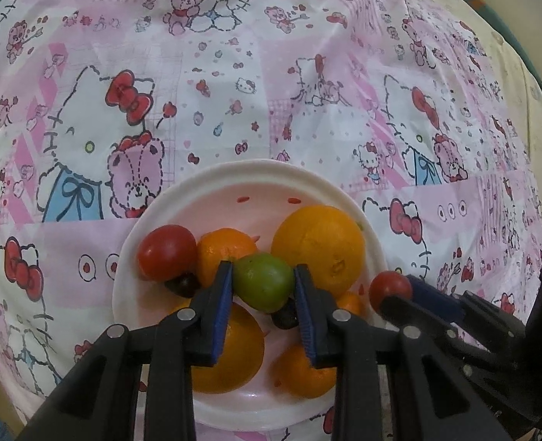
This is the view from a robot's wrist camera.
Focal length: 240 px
Question: Check whether the distance from the camera to point x=188, y=251 exceeds 7 inches. Reply YES or NO.
Answer: NO.

Question: Between point x=280, y=315 and point x=188, y=251, how far is it?
Answer: The 3D distance between point x=188, y=251 and point x=280, y=315 comes to 3.0 inches.

Question: Range to point x=114, y=88?
Answer: Measured from the camera, point x=114, y=88 is 5.5 inches away.

Question: From the camera, how far is point x=137, y=239?
Answer: From where the picture was taken, point x=137, y=239 is about 5.0 inches away.

Question: What's the range from the camera to point x=265, y=136?
Answer: The estimated depth of point x=265, y=136 from the camera is 6.6 inches.

